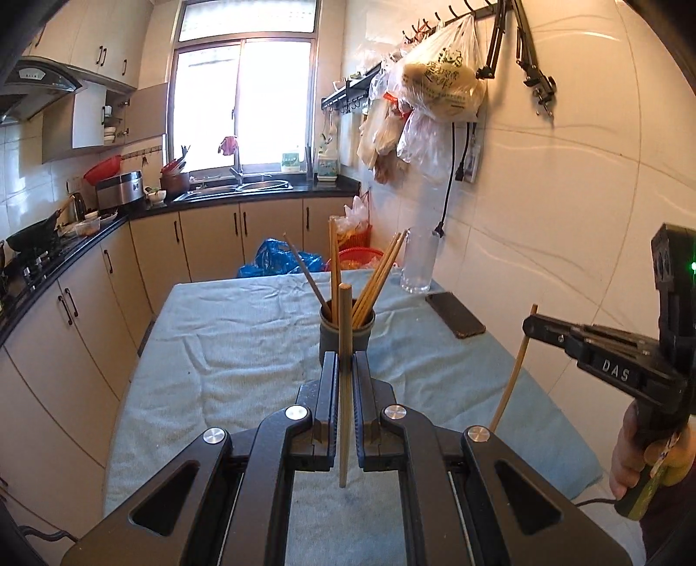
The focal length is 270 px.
How far away does the light blue cloth at (244, 340) sit from the point where this was shot? A rough figure will do. Answer in a sentence.

The scene depth at the light blue cloth at (244, 340) is 0.46 meters.

I want to know how far the dark grey utensil cup at (330, 339) is from the camera. A rough figure will do. Answer in a sentence.

The picture puts the dark grey utensil cup at (330, 339) at a depth of 0.38 meters.

I'm trying to figure out how much farther back the surface at (429, 298) is than the surface at (329, 345). Any idea? A rough figure will do. Answer in a sentence.

The distance from the camera to the surface at (429, 298) exceeds that to the surface at (329, 345) by 0.24 meters.

Let me know the depth of the surface at (487, 138). A rough figure will do. Answer in a sentence.

In this image, the depth of the surface at (487, 138) is roughly 0.57 meters.

